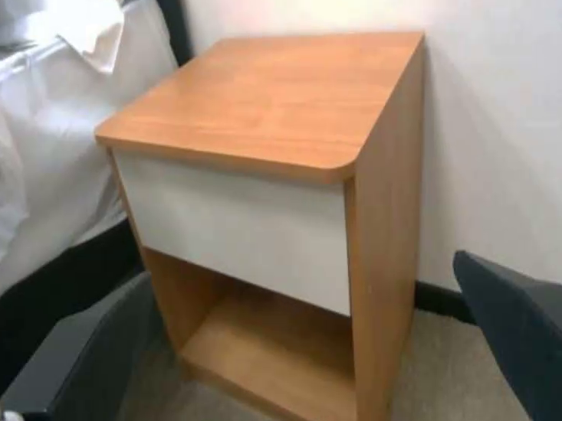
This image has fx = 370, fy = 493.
Query: How far back from the lens is the spot at (x=419, y=218), in centimeters?
Result: About 72.8 centimeters
Query: is the table at pixel (x=267, y=112) behind the spot at (x=450, y=161) depth-wise
Reply YES or NO.
Result: NO
Query: Given 27 centimeters, is the spot at (x=429, y=95) nearer the camera than that? Reply YES or NO.
Result: NO
Query: depth of the spot at (x=426, y=267)
Measure in centimeters.
Result: About 76.6 centimeters
Query: Find the real distance, not the image one, between the table at pixel (x=267, y=112) and the spot at (x=429, y=95). Measure in centimeters.
Result: About 30.7 centimeters
Query: Distance of the spot at (x=176, y=308) from the lens, in centimeters?
Result: About 70.9 centimeters
Query: Could you check if the spot at (x=507, y=412) is closer to the camera than 100 centimeters? Reply YES or NO.
Result: YES
Query: I'd like to know the distance between the spot at (x=176, y=308) and the spot at (x=426, y=267). Measure in centimeters.
Result: About 50.5 centimeters
